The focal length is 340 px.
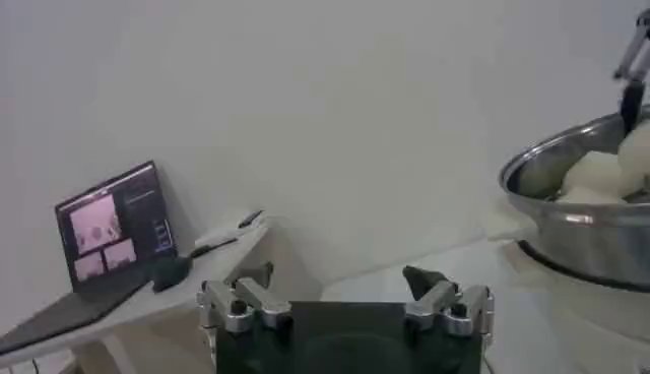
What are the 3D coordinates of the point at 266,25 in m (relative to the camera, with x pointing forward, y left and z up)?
(0.700, 0.118, 0.338)

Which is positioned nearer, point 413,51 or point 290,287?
point 413,51

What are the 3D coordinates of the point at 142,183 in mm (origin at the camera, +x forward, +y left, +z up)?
(832, 449, 10)

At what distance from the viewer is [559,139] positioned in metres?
0.439

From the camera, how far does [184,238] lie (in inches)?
35.14

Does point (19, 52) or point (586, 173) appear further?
point (19, 52)

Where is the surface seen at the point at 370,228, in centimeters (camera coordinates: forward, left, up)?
(78.1, -11.0, -9.5)

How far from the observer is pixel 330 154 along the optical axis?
751 millimetres

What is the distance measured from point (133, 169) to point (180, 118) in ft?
0.622

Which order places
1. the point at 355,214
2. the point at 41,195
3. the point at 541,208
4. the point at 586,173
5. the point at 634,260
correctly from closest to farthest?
the point at 634,260 → the point at 541,208 → the point at 586,173 → the point at 355,214 → the point at 41,195

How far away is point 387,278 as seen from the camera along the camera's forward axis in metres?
0.742

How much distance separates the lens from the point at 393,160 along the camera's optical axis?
0.725 meters

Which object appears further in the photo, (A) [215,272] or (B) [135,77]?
(B) [135,77]

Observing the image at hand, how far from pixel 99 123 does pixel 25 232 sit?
18.43 inches

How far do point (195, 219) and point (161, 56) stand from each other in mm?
399

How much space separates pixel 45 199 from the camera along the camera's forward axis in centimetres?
95.3

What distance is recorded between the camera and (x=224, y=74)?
2.455ft

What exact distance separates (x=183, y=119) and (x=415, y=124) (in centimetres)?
53.8

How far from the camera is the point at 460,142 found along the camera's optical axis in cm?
68.5

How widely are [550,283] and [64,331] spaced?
71.0cm

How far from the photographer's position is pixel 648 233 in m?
0.227

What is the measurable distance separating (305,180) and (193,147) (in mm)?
288

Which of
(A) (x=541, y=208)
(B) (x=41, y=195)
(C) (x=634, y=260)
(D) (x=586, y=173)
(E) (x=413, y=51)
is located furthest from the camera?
(B) (x=41, y=195)
